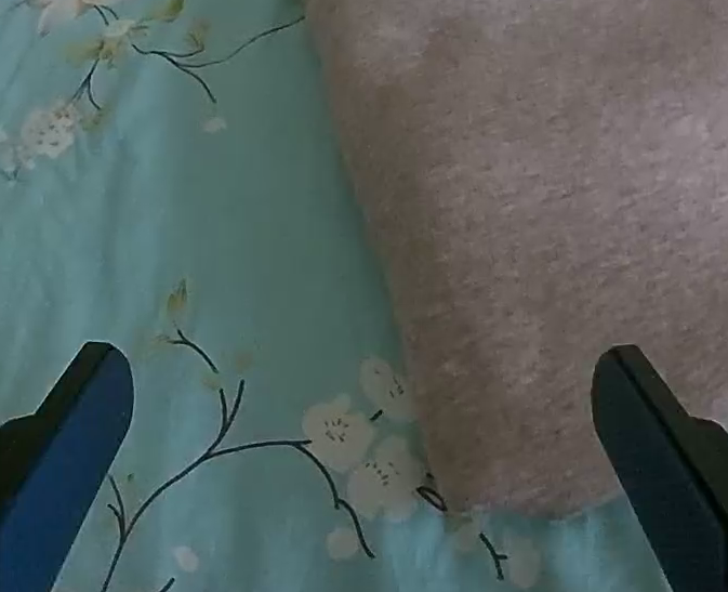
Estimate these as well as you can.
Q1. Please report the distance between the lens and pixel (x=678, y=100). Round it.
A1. 22 cm.

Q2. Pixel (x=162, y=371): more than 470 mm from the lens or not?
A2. No.

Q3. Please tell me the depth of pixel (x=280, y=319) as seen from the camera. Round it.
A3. 26 cm.

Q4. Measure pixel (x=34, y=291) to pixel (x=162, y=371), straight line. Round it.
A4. 9 cm.

